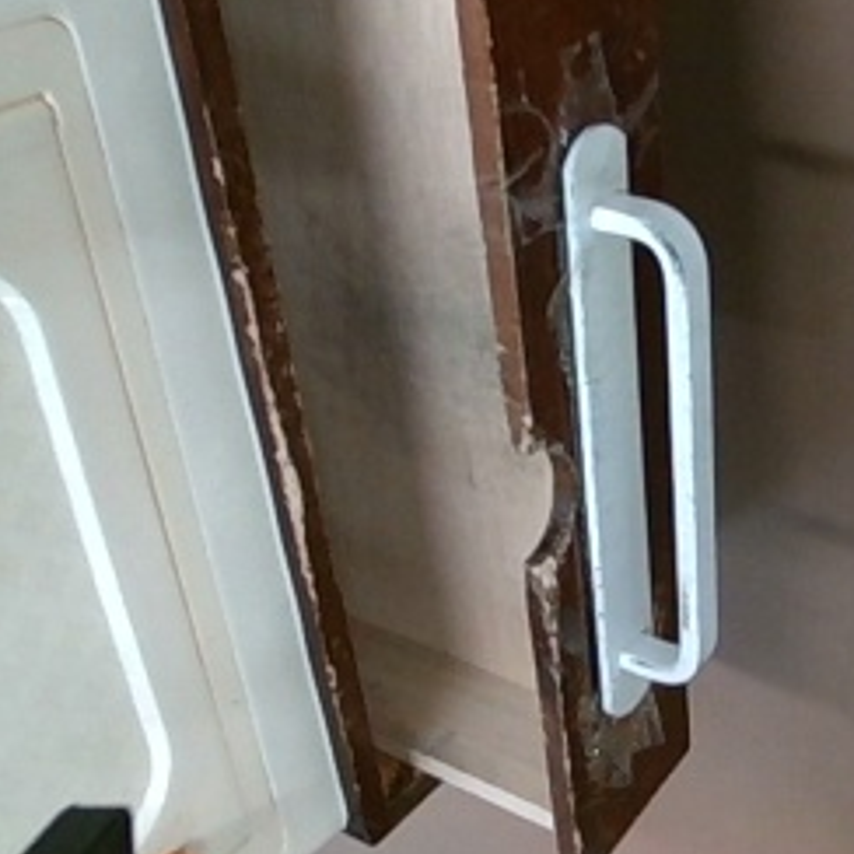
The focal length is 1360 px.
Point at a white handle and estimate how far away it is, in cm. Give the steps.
Pixel: (607, 215)
Endpoints: (580, 421), (709, 413)
Apparent span = sqrt((709 - 580)**2 + (421 - 413)**2) = 129 px
Physical span ~ 4.0 cm
Depth = focal length * physical span / apparent span = 1360 * 4.0 / 129 = 42.2 cm
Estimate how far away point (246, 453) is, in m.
0.44
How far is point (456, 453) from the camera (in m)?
0.52
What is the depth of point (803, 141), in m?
0.53
